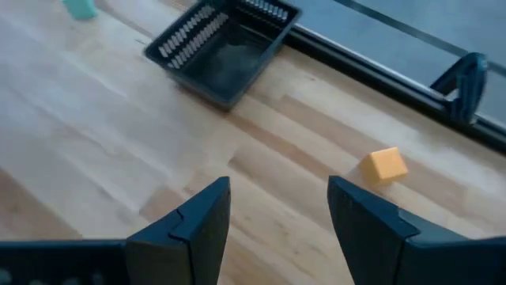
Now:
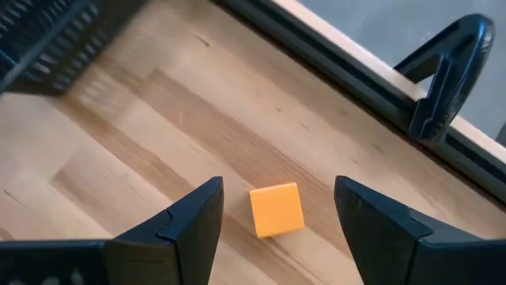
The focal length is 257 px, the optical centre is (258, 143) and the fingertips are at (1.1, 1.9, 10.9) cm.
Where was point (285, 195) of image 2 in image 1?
[392, 153]
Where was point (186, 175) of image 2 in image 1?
[318, 156]
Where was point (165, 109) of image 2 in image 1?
[295, 117]
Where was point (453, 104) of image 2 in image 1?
[476, 97]
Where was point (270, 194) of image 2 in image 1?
[384, 153]
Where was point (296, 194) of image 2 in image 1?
[398, 153]
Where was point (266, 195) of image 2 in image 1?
[381, 154]
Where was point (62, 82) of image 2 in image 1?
[234, 101]
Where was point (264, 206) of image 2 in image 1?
[381, 160]
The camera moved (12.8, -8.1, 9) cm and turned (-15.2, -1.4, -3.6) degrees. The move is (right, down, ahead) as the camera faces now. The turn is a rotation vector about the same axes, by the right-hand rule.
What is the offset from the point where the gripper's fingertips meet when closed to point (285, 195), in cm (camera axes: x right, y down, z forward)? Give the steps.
Same point in image 1: (392, 153)
Lens distortion: small
Without the rotation = (392, 153) rotated by (15.2, 1.4, 3.6) degrees = (404, 93)
Parallax in x = 404 − 285 = 119 px
Pixels from centre = 404 − 258 = 146 px
Depth = (focal length × move right − pixels from centre × move ahead) / parallax = (257 × 12.8 − 146 × 9) / 119 = (3289.6 − 1314) / 119 = 1975.6 / 119 = 16.6 cm
Right of the camera = (x − centre x) × depth / focal length = (285 − 258) × 16.6 / 257 = 1.7 cm
Down from the camera = (y − centre y) × depth / focal length = (195 − 143) × 16.6 / 257 = 3.4 cm
Offset = (right, down, depth) − fingertips = (1.7, 3.4, 16.6) − (1.1, 1.9, 10.9) = (0.6, 1.5, 5.7) cm
Between the fingers? no
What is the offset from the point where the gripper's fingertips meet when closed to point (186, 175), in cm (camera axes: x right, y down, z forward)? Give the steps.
Same point in image 1: (318, 156)
Lens distortion: small
Without the rotation = (318, 156) rotated by (15.2, 1.4, 3.6) degrees = (327, 91)
Parallax in x = 327 − 186 = 141 px
Pixels from centre = 327 − 258 = 69 px
Depth = (focal length × move right − pixels from centre × move ahead) / parallax = (257 × 12.8 − 69 × 9) / 141 = (3289.6 − 621) / 141 = 2668.6 / 141 = 18.9 cm
Right of the camera = (x − centre x) × depth / focal length = (186 − 258) × 18.9 / 257 = -5.3 cm
Down from the camera = (y − centre y) × depth / focal length = (175 − 143) × 18.9 / 257 = 2.4 cm
Offset = (right, down, depth) − fingertips = (-5.3, 2.4, 18.9) − (1.1, 1.9, 10.9) = (-6.4, 0.5, 8.0) cm
Between the fingers? no
